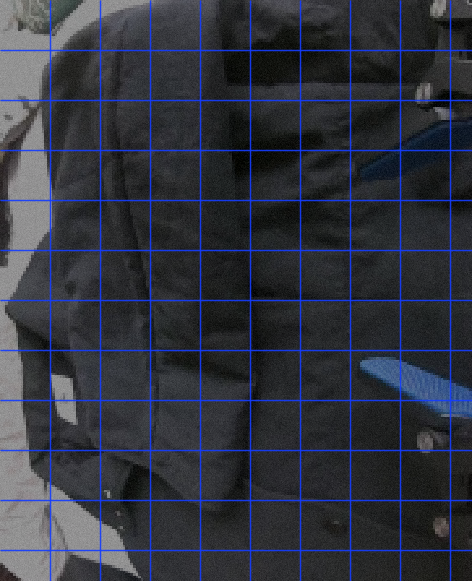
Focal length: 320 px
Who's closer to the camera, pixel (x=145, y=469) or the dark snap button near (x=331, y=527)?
the dark snap button near (x=331, y=527)

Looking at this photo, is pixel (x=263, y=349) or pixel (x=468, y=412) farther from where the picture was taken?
pixel (x=263, y=349)

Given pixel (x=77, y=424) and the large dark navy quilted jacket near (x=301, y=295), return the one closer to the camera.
the large dark navy quilted jacket near (x=301, y=295)

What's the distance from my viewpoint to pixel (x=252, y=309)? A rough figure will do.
approximately 16 centimetres

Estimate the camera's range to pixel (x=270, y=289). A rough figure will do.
approximately 15 centimetres

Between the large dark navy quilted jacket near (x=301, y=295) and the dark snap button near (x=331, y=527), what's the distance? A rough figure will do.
approximately 14 centimetres

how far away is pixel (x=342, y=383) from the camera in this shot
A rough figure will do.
approximately 13 centimetres

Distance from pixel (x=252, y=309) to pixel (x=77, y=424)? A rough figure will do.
approximately 28 centimetres

